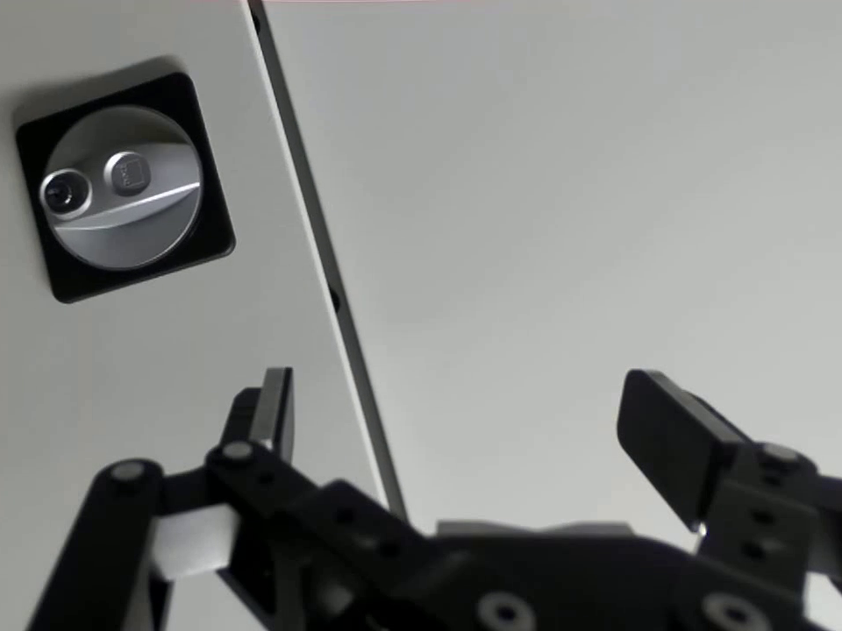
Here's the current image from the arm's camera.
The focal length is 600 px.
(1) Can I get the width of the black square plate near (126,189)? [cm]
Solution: approx. 8.9 cm
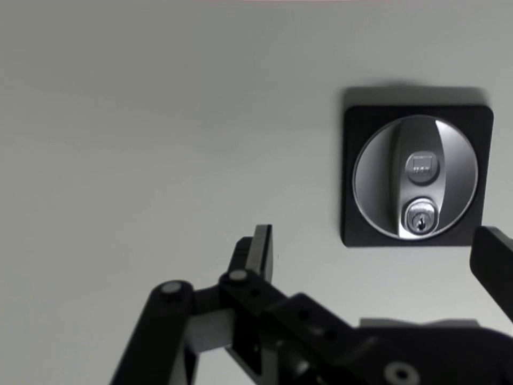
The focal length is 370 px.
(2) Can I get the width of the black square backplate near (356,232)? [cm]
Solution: approx. 8.8 cm
